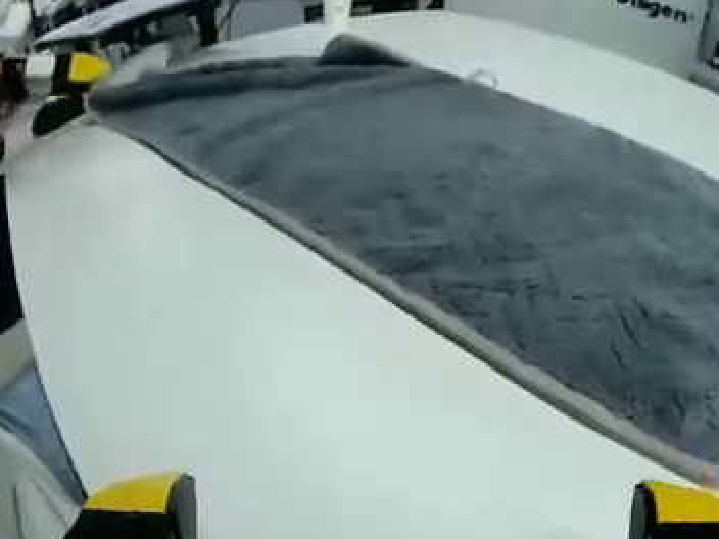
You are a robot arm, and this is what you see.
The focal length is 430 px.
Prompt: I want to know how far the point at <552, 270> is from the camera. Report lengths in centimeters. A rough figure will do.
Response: Roughly 22 cm.

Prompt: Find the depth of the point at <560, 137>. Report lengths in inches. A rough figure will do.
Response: Roughly 14 in.

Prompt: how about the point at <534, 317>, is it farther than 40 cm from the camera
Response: No.

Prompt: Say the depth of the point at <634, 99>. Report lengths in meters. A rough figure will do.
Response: Roughly 0.52 m.

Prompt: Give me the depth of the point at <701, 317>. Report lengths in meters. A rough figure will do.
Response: Roughly 0.19 m.

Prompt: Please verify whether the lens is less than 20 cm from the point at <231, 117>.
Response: No.

